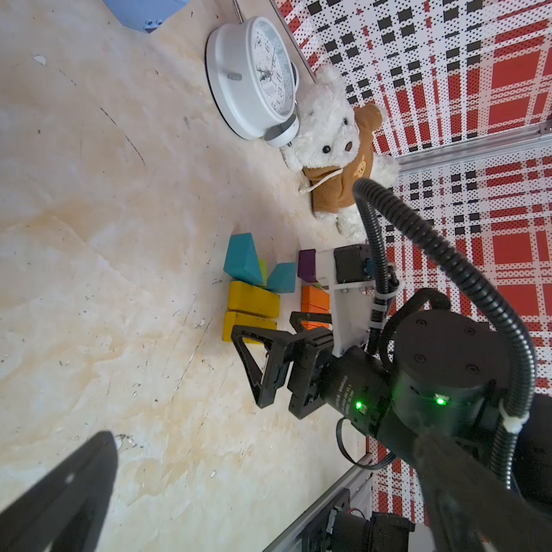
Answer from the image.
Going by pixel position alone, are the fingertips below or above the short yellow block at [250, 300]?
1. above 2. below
2.
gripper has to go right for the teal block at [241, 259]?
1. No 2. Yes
1.
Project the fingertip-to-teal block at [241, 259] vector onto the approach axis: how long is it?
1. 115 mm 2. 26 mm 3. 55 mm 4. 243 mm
4.
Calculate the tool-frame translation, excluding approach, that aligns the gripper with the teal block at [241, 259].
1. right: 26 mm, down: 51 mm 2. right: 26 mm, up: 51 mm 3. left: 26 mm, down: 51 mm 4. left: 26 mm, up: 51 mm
3.
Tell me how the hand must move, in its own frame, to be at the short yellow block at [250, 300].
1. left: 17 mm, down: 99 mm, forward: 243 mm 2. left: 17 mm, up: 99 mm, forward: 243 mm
1.
